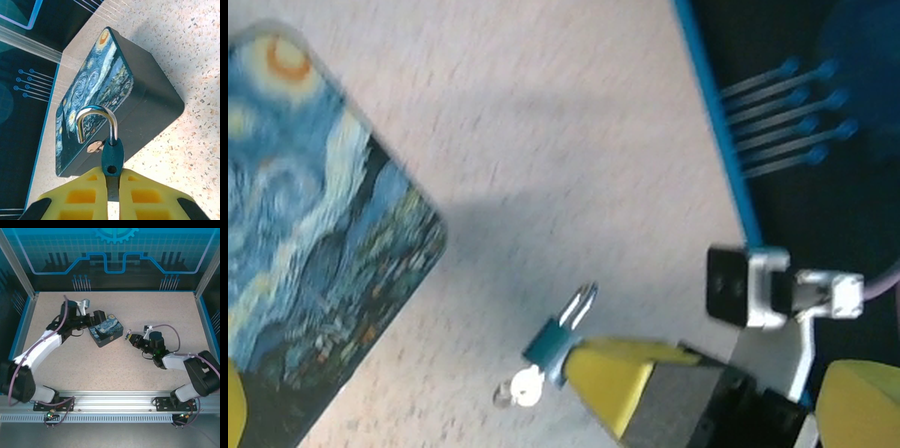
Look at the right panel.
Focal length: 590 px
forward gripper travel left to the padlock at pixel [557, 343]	140 mm.
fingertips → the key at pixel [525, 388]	188 mm.
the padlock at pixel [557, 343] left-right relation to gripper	Right.
